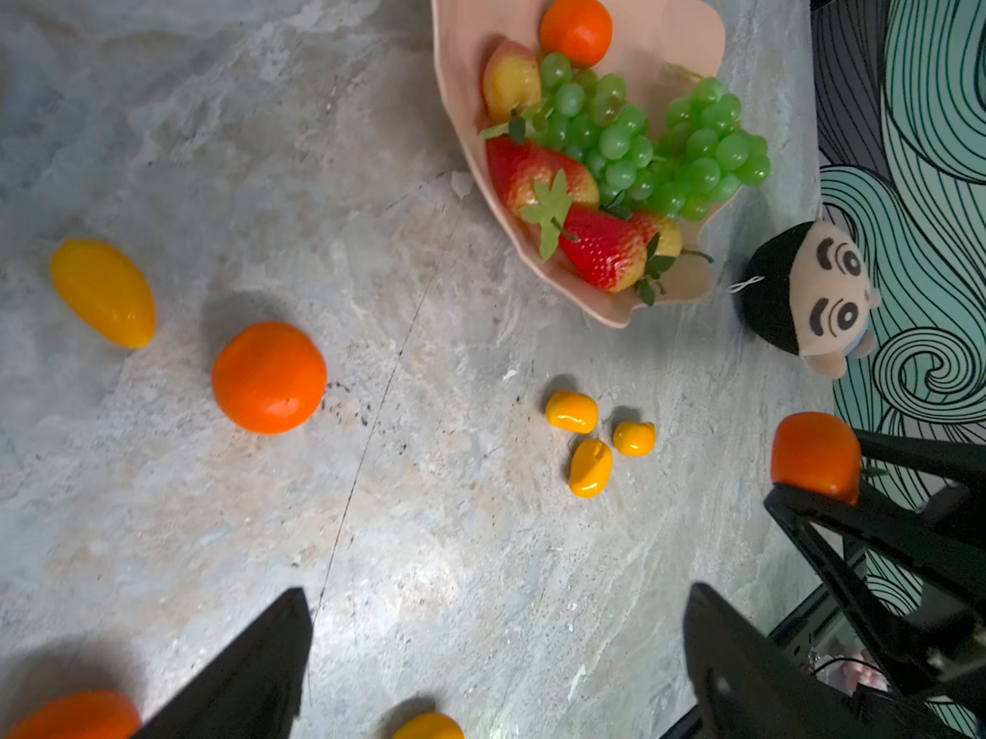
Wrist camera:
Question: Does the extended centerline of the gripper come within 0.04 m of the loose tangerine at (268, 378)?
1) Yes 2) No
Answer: 2

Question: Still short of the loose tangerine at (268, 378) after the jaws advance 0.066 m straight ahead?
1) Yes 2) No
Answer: 1

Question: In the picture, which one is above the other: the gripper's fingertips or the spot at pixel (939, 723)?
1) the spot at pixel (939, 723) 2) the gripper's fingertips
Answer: 2

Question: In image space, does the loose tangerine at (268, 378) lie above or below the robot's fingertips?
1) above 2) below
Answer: 1

